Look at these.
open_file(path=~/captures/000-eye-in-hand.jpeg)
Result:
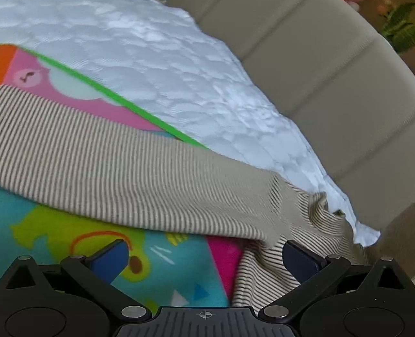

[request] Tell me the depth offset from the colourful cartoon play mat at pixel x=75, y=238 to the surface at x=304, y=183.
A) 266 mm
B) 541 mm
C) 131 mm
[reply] A
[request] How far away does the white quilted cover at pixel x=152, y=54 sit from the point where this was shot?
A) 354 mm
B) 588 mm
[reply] A
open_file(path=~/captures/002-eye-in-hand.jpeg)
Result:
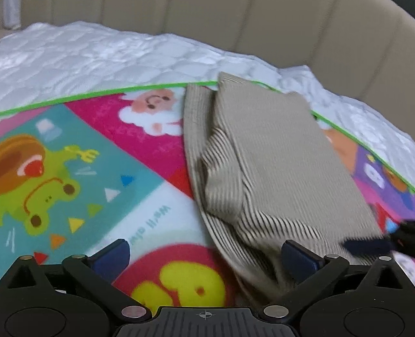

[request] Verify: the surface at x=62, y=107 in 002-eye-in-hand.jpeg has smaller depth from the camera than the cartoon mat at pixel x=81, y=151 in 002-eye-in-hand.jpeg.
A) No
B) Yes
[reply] A
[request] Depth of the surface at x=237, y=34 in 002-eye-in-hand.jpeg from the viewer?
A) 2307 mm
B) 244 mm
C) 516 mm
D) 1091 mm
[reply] C
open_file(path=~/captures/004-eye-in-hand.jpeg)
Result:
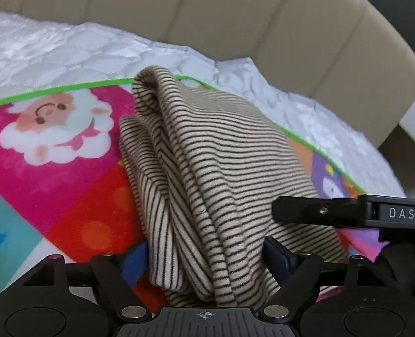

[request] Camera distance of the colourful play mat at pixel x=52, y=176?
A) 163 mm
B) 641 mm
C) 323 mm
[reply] A
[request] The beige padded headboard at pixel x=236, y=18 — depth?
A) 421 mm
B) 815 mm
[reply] A
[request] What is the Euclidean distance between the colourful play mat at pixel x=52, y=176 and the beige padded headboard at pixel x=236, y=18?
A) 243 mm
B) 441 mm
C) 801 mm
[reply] B
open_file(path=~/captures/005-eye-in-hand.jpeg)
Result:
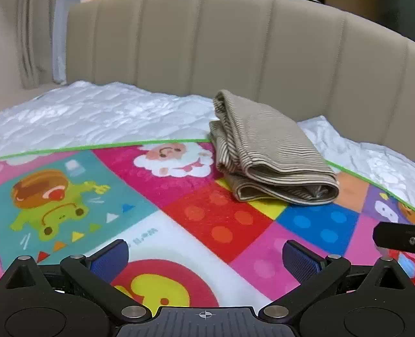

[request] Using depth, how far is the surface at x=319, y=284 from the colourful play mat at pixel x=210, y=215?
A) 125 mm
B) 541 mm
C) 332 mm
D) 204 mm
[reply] D
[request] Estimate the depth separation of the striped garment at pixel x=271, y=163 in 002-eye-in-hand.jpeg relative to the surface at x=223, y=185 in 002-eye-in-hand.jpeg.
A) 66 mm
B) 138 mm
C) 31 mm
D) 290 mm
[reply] C
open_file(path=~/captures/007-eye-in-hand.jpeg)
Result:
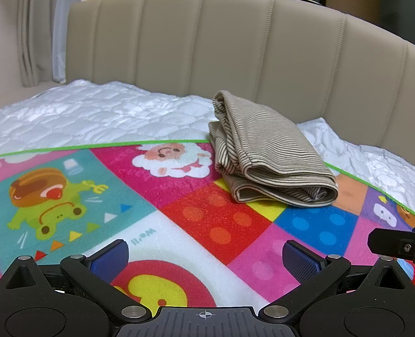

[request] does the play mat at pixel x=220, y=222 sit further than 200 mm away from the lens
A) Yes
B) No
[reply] A
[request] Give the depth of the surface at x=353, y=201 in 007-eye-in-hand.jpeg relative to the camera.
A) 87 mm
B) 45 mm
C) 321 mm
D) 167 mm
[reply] C
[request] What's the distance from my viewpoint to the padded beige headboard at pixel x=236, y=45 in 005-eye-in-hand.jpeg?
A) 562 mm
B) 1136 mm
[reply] A
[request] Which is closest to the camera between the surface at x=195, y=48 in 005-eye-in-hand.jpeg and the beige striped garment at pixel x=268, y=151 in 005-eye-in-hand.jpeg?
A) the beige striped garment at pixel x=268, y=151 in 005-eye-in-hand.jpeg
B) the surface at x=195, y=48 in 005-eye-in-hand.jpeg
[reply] A
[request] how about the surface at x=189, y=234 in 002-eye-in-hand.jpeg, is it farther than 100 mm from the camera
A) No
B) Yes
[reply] B
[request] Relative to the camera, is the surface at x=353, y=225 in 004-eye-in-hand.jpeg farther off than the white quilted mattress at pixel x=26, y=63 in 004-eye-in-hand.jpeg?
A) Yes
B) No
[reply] B
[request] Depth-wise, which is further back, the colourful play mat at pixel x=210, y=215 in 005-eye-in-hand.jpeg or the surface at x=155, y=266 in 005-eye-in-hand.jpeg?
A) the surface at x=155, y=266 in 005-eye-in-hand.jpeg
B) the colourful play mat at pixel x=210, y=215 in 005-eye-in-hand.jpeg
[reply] B
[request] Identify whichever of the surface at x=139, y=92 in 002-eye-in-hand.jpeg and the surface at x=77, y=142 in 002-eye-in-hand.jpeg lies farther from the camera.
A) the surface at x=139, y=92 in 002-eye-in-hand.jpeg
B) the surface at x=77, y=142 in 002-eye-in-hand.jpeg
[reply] A
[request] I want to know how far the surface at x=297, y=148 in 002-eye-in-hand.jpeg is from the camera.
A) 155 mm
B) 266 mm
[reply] B
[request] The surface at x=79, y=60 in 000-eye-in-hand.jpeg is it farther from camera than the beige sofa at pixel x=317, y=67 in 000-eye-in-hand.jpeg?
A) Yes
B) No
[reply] B
